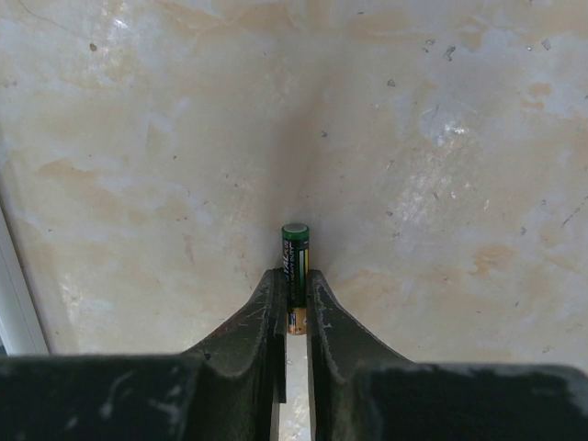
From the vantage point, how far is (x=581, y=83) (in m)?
0.119

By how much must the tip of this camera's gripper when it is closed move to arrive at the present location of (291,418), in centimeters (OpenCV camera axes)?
(-0.2, 6.8, 3.0)

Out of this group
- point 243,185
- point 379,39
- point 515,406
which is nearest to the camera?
point 515,406

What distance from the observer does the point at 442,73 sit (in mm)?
121

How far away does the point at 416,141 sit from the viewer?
129mm

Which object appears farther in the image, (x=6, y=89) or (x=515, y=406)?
(x=6, y=89)

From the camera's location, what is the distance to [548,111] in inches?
4.81

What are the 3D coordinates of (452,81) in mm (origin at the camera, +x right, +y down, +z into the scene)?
(49, -43, 121)

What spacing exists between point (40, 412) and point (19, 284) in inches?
5.96

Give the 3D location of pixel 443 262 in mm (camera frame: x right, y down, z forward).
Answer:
(55, 15, 144)

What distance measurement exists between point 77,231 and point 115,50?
6.8cm

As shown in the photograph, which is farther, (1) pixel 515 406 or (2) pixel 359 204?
(2) pixel 359 204

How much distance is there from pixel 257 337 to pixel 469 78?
0.099m

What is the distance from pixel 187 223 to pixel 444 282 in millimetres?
98

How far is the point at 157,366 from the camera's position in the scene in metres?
0.033

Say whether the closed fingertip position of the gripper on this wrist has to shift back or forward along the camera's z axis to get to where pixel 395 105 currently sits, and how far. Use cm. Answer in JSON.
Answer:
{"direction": "back", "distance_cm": 2.3}

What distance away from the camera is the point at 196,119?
13.2 centimetres

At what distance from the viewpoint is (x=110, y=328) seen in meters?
0.167

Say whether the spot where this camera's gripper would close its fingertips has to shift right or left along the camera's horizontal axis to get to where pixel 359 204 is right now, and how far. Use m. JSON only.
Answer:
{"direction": "right", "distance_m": 0.022}

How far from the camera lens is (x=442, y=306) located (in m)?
0.151

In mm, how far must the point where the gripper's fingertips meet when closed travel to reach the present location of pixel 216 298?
34

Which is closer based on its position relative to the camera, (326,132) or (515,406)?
(515,406)

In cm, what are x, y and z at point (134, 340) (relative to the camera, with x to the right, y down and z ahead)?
(-6.7, 5.0, 16.8)

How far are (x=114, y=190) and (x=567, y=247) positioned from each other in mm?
164

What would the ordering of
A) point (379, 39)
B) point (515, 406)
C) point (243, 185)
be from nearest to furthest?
1. point (515, 406)
2. point (379, 39)
3. point (243, 185)

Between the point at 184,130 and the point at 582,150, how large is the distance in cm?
13.1

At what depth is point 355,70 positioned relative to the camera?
123 mm
